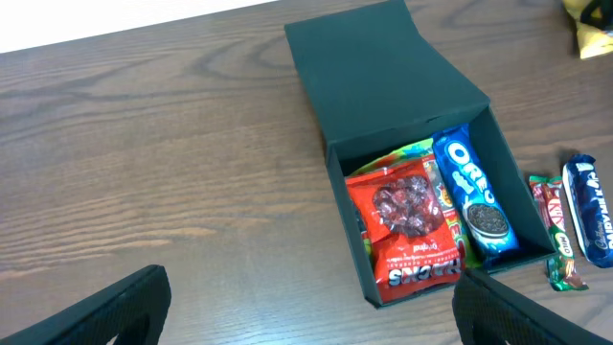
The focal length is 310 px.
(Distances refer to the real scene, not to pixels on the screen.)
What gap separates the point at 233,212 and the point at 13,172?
322 mm

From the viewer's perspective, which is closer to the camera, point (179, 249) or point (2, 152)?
point (179, 249)

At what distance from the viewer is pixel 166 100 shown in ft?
1.519

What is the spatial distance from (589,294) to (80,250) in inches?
25.56

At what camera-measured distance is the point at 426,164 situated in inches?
15.70

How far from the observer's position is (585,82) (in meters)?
0.458

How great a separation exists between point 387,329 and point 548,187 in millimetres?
272

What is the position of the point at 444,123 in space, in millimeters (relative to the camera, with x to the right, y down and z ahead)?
(169, -61, 385)

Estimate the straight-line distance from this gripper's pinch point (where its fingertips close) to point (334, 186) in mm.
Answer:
311

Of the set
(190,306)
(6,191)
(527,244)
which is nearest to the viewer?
(527,244)

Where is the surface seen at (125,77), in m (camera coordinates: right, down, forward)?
(-0.281, -0.147, 0.475)

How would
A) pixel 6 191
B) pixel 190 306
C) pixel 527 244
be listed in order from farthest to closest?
pixel 6 191 > pixel 190 306 > pixel 527 244

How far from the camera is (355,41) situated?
18.81 inches

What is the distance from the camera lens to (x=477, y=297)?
0.270 ft

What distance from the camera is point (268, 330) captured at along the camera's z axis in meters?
0.377

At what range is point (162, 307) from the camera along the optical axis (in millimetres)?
93

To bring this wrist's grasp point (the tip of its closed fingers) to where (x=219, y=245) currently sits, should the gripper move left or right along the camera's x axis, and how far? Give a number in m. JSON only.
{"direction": "left", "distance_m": 0.115}

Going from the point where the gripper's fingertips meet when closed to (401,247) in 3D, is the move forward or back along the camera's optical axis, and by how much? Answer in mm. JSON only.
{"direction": "forward", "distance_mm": 243}

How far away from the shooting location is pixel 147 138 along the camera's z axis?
0.447 metres

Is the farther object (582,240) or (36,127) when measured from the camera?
(36,127)

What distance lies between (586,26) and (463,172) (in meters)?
0.311

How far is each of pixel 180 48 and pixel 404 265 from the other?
1.484 feet

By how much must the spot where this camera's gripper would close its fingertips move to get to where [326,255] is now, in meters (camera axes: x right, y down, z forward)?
(0.023, 0.072, 0.304)

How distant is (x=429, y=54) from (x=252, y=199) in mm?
327

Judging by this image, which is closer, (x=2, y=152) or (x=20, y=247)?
(x=20, y=247)

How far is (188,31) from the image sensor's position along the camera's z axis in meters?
0.496

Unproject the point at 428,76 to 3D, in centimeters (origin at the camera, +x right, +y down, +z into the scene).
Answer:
(15.9, -12.8, 41.1)
